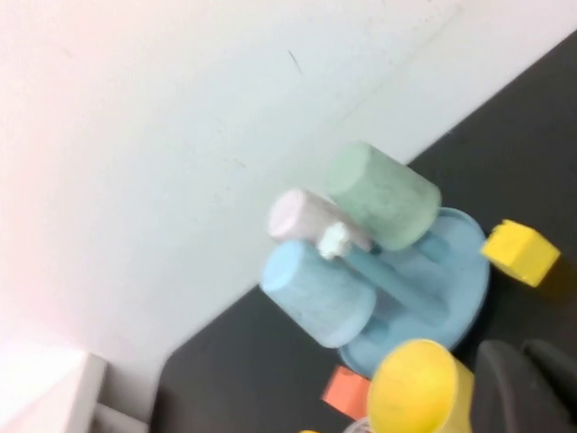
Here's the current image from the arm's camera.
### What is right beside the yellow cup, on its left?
An orange block.

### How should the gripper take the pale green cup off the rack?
Grip it gently by its sides and ease it away from the rack without knocking the neighbouring cups.

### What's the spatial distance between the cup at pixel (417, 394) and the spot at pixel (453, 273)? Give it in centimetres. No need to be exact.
15

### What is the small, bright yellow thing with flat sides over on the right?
It looks like a small yellow block.

